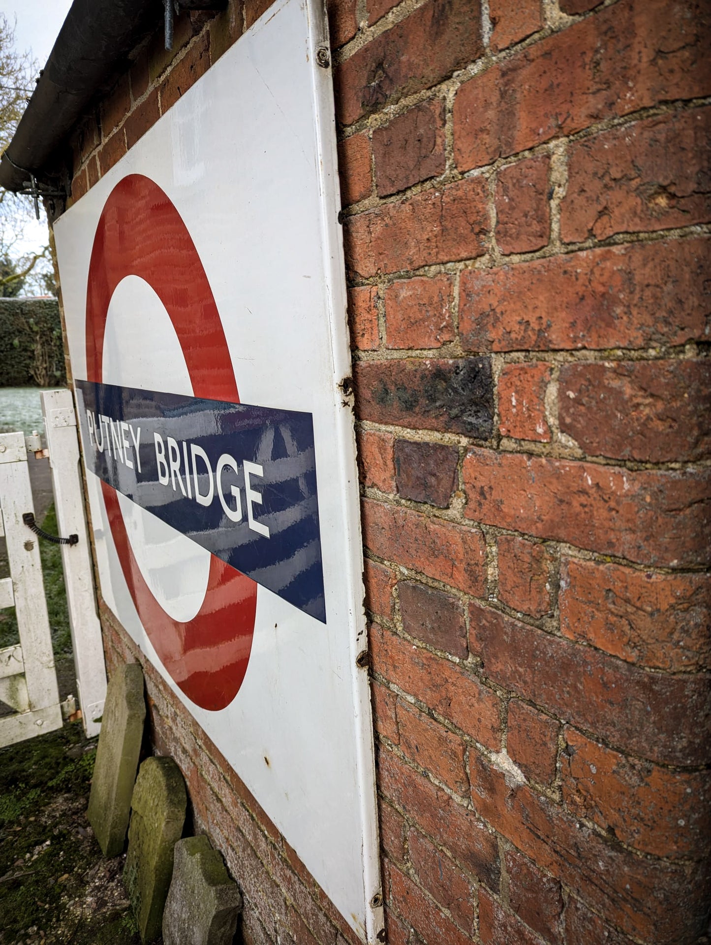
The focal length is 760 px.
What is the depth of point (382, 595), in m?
0.793
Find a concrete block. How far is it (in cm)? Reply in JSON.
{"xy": [117, 759], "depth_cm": 164.8}
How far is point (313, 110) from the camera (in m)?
0.724
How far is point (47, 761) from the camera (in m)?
1.935
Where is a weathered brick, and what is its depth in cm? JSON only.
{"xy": [419, 231], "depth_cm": 68.0}
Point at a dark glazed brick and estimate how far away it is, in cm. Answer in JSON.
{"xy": [428, 394], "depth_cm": 70.0}
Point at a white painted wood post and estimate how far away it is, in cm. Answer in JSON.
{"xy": [77, 557], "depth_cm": 206.1}
